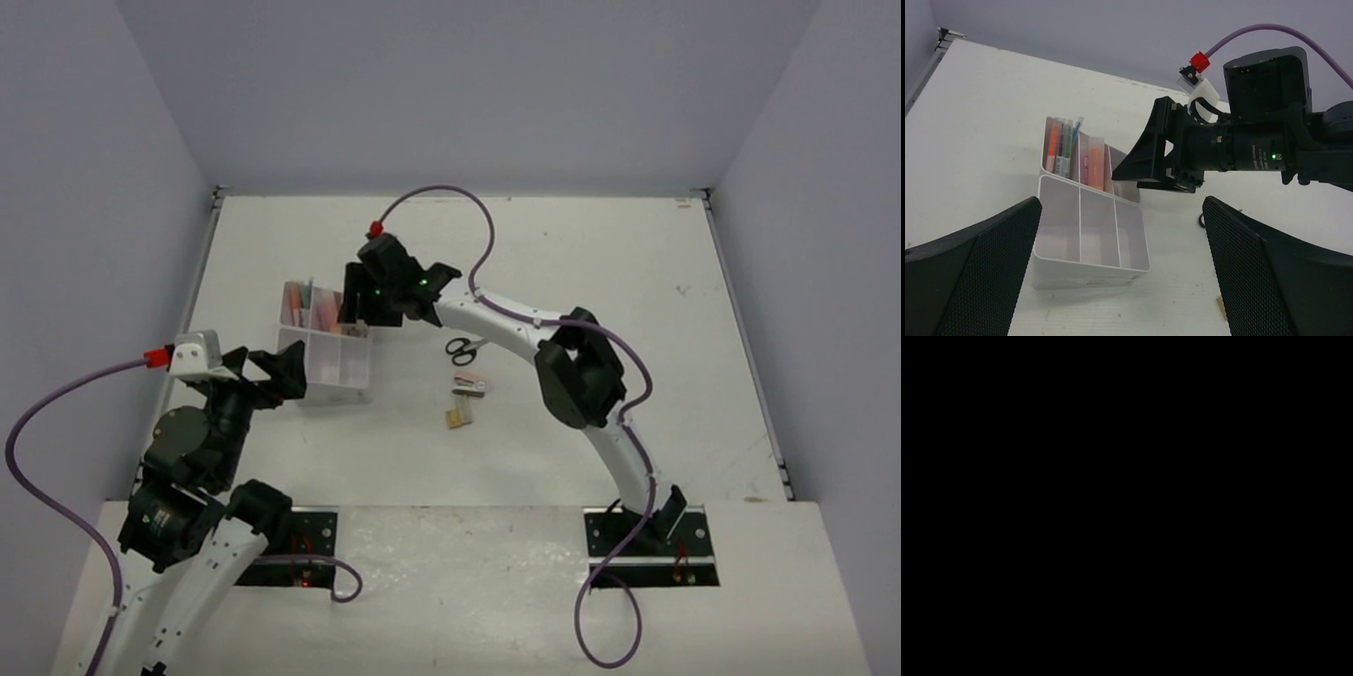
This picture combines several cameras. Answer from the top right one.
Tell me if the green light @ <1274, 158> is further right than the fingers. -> Yes
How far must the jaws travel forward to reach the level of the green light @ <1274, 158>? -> 103 millimeters
